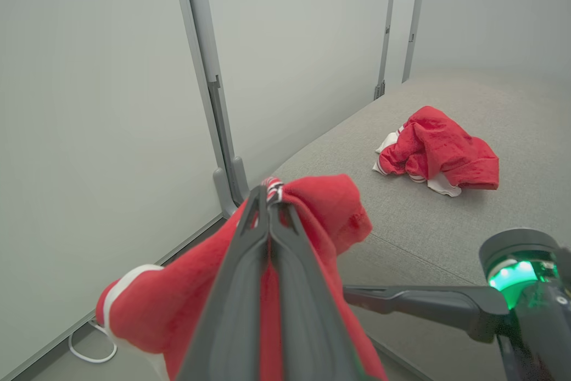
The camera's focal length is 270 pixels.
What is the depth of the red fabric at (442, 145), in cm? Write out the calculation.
True span ~ 16.0 cm
Edges: (398, 138), (495, 155)
Span in the image = sqrt((495 - 398)**2 + (155 - 138)**2) = 98 px
Distance = focal length * true span / span in the image = 270 * 16.0 / 98 = 44.1 cm
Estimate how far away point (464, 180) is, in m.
0.403
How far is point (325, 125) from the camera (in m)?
1.218
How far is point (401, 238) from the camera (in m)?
0.409
